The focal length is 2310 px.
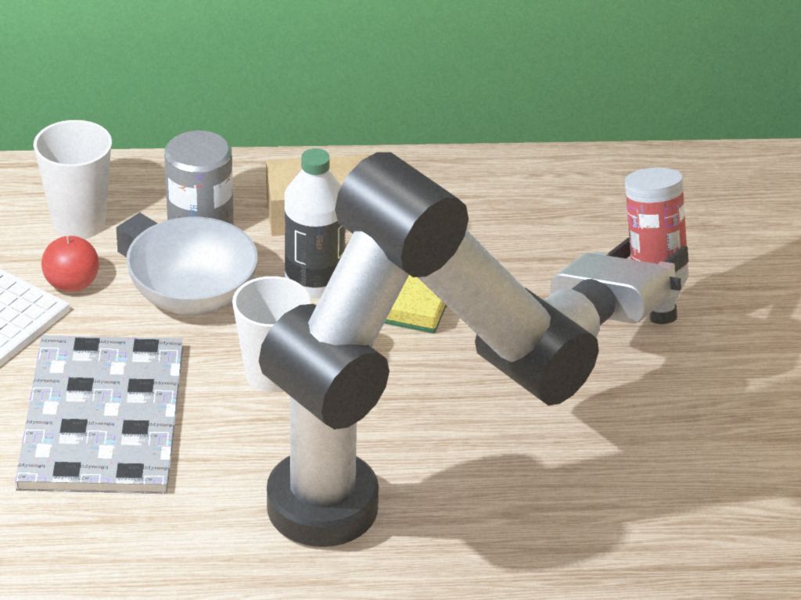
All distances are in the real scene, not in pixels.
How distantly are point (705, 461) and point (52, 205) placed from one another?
0.77 m

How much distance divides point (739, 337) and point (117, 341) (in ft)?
2.18

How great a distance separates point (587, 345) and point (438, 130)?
0.77 meters

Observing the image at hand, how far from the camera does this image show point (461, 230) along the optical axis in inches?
83.08

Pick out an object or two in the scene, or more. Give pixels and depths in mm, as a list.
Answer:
- bottle (313, 224): 2449 mm

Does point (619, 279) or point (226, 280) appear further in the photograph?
point (226, 280)

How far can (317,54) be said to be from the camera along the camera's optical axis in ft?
9.46

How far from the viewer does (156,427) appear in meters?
2.33

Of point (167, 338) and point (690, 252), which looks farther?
point (690, 252)

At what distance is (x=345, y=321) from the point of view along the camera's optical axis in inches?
82.89

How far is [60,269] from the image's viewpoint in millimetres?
2474

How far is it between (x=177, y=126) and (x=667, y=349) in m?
0.79

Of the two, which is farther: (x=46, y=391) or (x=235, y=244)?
(x=235, y=244)

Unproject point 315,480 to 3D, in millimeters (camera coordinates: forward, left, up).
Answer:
(2203, 81, -172)

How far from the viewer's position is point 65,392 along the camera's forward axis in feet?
7.77

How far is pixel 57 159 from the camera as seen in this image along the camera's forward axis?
2577 mm

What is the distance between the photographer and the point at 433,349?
2.46 m

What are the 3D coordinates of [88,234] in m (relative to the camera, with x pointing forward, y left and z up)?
(2.579, 0.347, 0.073)
